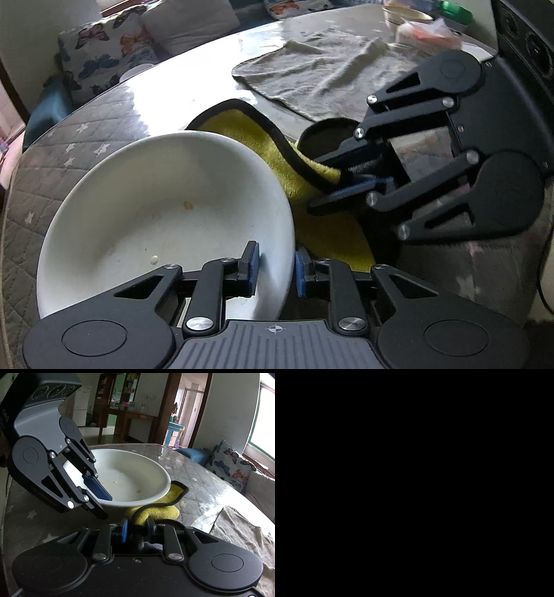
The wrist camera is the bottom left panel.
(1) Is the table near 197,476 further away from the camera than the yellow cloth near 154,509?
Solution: yes
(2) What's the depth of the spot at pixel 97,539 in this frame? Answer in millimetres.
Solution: Around 69 millimetres.
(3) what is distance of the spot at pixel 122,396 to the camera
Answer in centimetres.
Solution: The spot at pixel 122,396 sits about 279.6 centimetres away.
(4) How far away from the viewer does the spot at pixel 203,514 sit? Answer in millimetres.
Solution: 264 millimetres, roughly.
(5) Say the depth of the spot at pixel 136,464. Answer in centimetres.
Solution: Looks like 27.5 centimetres.
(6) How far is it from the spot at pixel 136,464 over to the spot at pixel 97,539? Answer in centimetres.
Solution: Best guess: 22.2 centimetres.
